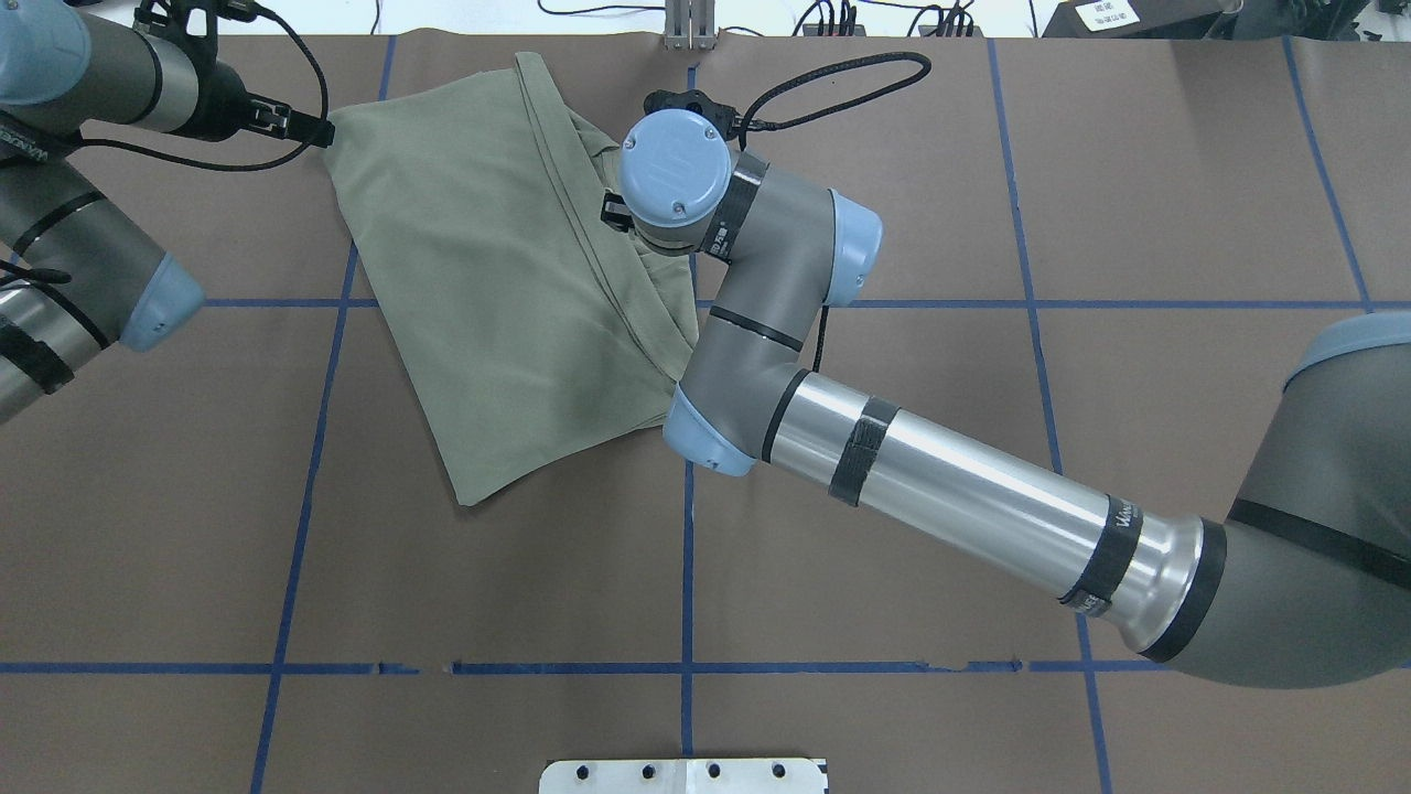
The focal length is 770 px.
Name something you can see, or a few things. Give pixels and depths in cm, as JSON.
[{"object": "black power adapter", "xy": [1070, 18], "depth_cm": 111.5}, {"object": "aluminium frame post", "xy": [689, 23], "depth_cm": 99.0}]
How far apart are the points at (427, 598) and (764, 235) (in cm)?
50.8
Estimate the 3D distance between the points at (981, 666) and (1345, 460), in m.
0.412
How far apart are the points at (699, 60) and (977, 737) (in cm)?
86.5
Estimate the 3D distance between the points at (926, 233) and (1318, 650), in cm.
61.4
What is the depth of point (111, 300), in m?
0.592
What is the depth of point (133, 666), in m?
0.751
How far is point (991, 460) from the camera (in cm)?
50.8
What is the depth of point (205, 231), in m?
0.929
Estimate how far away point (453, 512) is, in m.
0.811
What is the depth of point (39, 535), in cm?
78.9
